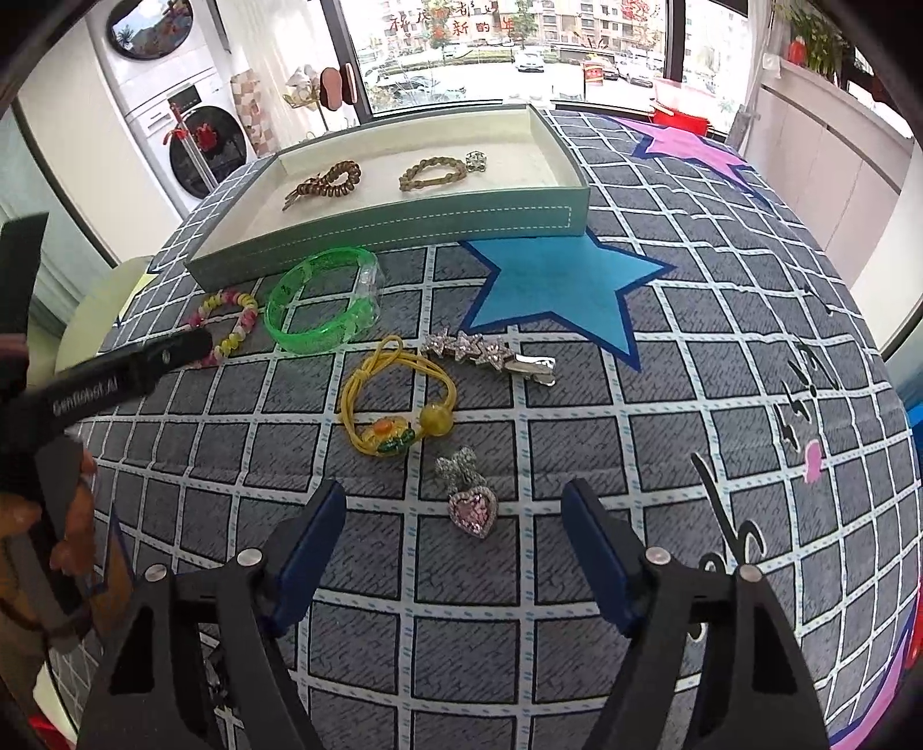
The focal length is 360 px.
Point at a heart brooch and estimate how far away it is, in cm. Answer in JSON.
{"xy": [472, 506], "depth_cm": 12.3}
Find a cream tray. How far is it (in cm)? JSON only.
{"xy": [533, 191], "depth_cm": 16.9}
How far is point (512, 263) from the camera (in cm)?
18.8
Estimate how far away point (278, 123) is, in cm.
128.2
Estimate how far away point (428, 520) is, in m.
0.127
